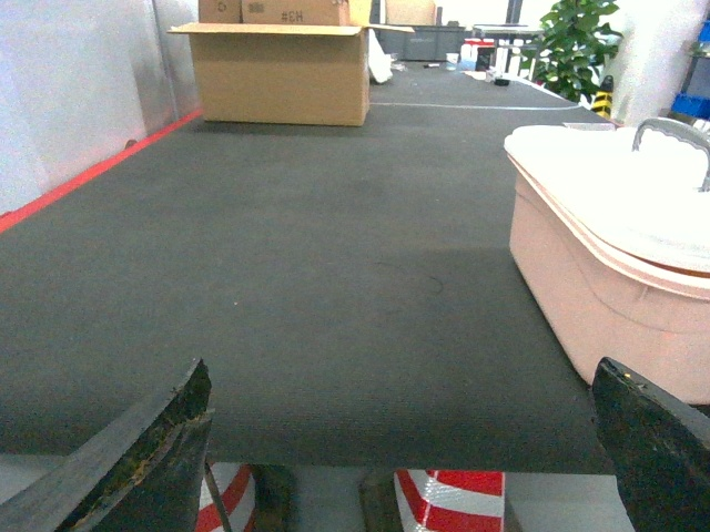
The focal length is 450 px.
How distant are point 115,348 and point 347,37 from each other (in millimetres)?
989

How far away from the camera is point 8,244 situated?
62.2cm

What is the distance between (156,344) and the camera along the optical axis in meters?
0.441

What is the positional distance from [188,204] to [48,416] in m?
0.443

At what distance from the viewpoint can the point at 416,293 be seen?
52.6 centimetres

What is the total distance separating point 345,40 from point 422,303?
892 mm

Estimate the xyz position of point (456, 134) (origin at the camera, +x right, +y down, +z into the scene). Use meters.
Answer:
(0.249, -0.383, 1.202)

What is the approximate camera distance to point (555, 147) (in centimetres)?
46.6

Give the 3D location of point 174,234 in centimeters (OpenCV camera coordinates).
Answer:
(-27.8, -6.2, 65.4)

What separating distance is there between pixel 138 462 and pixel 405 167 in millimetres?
912

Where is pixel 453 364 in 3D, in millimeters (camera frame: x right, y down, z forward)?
(84, 83, 423)

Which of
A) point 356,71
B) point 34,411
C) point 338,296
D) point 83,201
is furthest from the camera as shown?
point 356,71

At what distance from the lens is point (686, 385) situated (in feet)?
1.155

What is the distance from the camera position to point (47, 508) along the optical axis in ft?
0.195

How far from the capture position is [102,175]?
872 mm

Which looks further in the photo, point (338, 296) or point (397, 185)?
point (397, 185)

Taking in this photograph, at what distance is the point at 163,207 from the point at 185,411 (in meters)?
0.729

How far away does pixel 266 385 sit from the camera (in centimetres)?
40.2

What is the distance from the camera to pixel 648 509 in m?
0.084

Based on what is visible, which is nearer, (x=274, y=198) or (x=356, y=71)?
(x=274, y=198)

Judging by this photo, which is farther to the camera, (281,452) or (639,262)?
(281,452)

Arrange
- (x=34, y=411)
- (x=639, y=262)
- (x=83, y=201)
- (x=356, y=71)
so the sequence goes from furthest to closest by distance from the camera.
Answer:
(x=356, y=71), (x=83, y=201), (x=34, y=411), (x=639, y=262)

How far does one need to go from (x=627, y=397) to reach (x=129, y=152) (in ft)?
3.748
